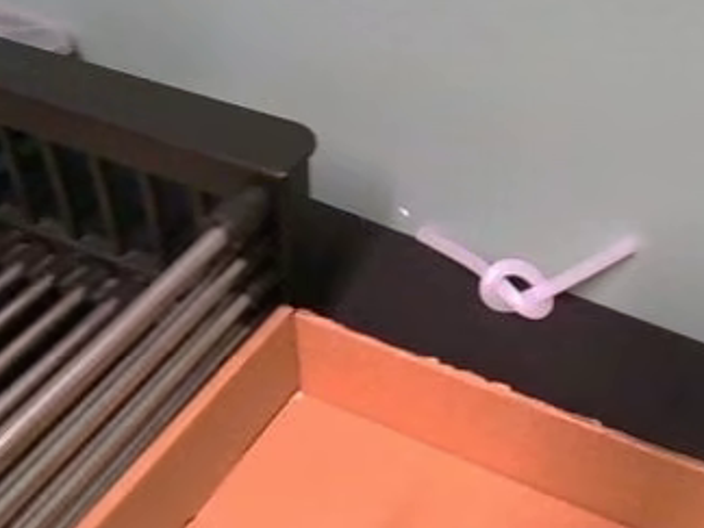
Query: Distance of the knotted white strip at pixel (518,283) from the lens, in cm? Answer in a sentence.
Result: The knotted white strip at pixel (518,283) sits 36.6 centimeters from the camera.
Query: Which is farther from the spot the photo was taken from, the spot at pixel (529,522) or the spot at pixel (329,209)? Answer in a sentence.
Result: Of the two, the spot at pixel (529,522) and the spot at pixel (329,209), the farther is the spot at pixel (329,209).
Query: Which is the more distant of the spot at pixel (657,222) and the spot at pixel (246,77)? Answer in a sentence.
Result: Of the pair the spot at pixel (657,222) and the spot at pixel (246,77), the one farther out is the spot at pixel (246,77).
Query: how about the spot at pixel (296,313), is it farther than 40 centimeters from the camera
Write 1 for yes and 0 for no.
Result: 0
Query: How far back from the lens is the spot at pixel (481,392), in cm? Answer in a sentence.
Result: The distance between the camera and the spot at pixel (481,392) comes out to 27.8 centimeters.
